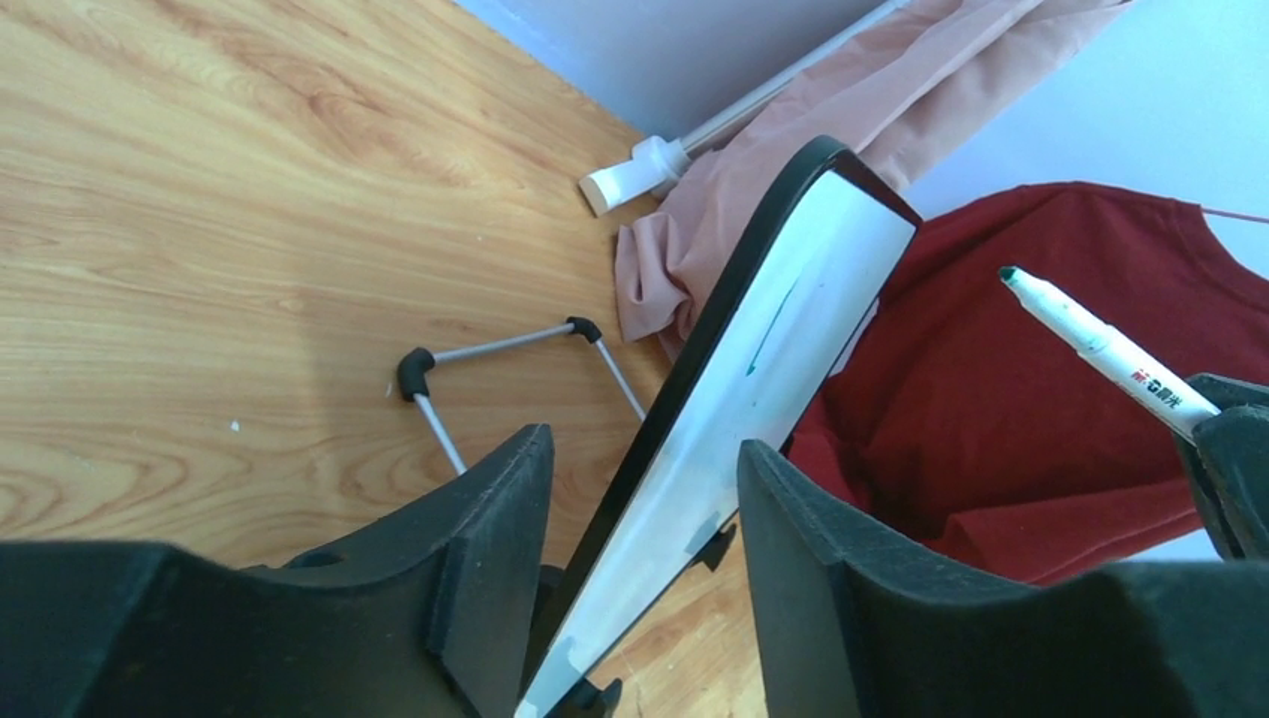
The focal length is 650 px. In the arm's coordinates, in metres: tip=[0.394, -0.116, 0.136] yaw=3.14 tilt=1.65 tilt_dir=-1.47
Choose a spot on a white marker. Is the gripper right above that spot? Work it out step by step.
White marker: at (1108, 350)
Going straight down, the gripper lands at: (642, 446)
Offset right in the picture ≈ 0.062 m
Offset up in the picture ≈ 0.022 m
Picture right, in the arm's axes = (cos(yaw), sin(yaw)) = (cos(3.14), sin(3.14)) = (-1.000, 0.002)
Picture up, in the arm's axes = (-sin(yaw), cos(yaw)) = (-0.002, -1.000)
Move = offset right * picture right + offset up * picture up = 0.062 * (-1.000, 0.002) + 0.022 * (-0.002, -1.000) = (-0.062, -0.022) m
Goal = tip + move = (0.394, -0.116) + (-0.062, -0.022) = (0.332, -0.138) m
Length of the move = sqrt((-0.062)^2 + (-0.022)^2) = 0.066 m
Lined up (within 0.02 m)? 0.066 >= 0.02, so no
